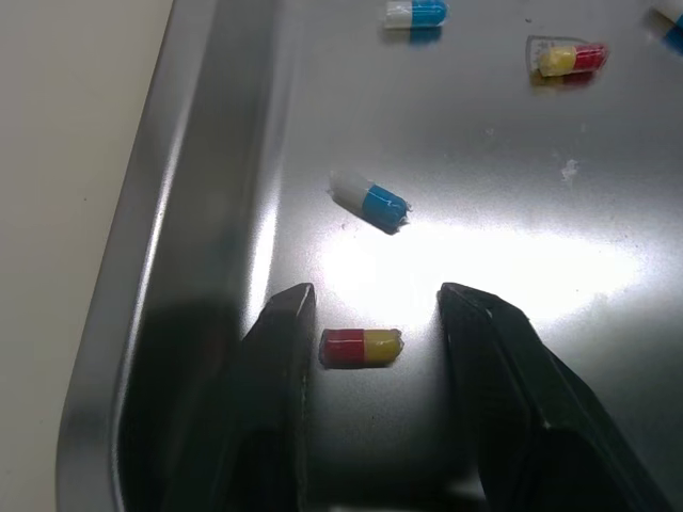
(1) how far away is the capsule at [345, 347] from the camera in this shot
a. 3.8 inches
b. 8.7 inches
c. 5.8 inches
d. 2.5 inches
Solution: a
